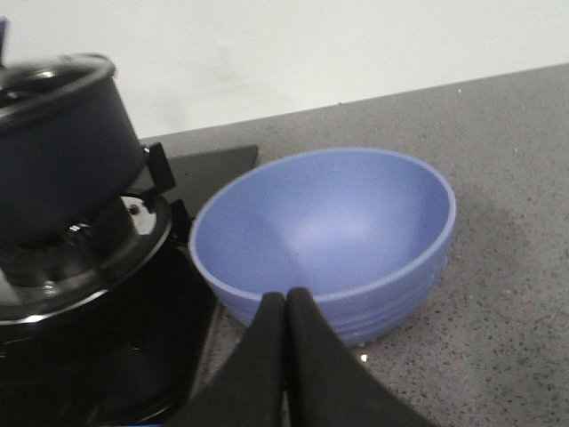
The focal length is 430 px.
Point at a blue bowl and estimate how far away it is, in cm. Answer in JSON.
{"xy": [329, 232], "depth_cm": 31.6}
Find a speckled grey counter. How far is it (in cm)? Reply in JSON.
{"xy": [498, 293], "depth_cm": 26.3}
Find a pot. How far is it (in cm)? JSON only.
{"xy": [61, 151], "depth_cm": 28.8}
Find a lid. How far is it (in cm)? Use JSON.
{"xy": [52, 76], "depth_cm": 35.6}
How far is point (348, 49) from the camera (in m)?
0.562
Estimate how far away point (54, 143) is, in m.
0.283
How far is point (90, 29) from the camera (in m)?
0.547
